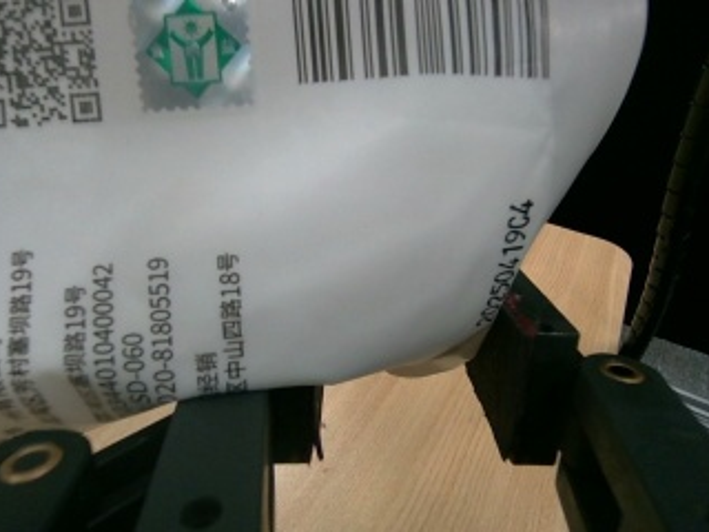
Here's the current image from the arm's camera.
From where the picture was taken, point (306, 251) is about 2.3 inches away.
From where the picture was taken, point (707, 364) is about 43.9 inches away.
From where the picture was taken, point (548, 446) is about 3.0 inches away.
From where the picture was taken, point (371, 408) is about 8.6 inches away.
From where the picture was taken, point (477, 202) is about 2.4 inches away.
